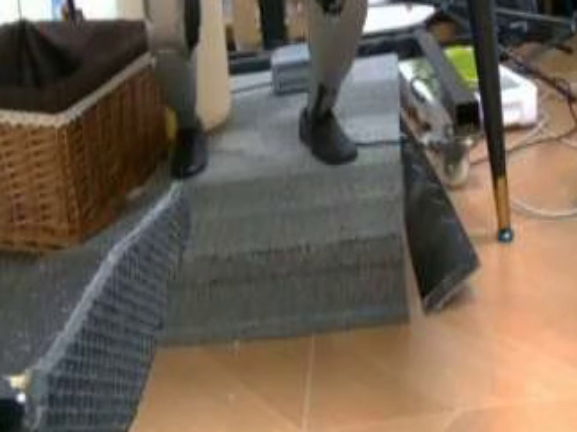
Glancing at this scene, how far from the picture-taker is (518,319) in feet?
2.735

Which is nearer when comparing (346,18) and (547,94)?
(346,18)

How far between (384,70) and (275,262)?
813mm

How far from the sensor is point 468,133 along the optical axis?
115.7cm

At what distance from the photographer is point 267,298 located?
91.9 centimetres

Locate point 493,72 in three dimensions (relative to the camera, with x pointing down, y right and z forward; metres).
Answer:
(-0.175, 0.334, 0.898)

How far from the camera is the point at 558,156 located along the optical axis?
1.232 meters

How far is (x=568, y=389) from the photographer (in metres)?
0.701

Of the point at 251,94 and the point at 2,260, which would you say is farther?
the point at 251,94

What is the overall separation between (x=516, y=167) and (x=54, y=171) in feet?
2.973

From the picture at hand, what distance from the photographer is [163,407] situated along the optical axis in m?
0.860

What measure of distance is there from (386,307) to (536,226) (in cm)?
34.9

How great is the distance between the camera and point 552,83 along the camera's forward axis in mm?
1548

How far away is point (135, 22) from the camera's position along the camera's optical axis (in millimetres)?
1313

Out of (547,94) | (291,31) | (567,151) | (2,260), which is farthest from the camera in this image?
(291,31)

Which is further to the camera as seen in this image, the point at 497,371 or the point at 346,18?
the point at 346,18

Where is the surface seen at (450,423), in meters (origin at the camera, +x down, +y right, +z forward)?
(0.195, 0.204, 0.707)

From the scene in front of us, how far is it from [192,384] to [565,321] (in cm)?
55.3

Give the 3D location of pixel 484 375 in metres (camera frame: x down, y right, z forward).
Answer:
(0.163, 0.268, 0.760)

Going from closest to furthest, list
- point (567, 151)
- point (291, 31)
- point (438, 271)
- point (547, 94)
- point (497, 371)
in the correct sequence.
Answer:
point (497, 371) → point (438, 271) → point (567, 151) → point (547, 94) → point (291, 31)

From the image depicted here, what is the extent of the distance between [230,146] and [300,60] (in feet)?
1.195

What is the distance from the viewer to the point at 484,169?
1.233 meters

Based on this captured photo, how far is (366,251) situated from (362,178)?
0.642ft
